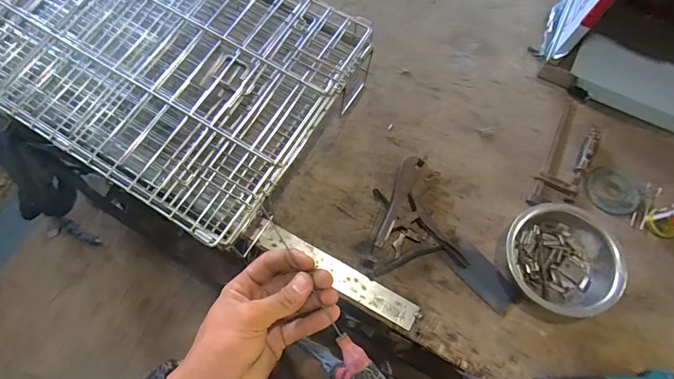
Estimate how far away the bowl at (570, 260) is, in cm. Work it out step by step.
Edges: (514, 218), (614, 304)
Actual size ≈ 22.5 cm
Size in pixels = √((614 - 514)² + (304 - 218)²) = 132 px
Focal length ≈ 380 px
Depth = focal length · actual size / size in pixels = 380 · 22.5 / 132 = 64.8 cm
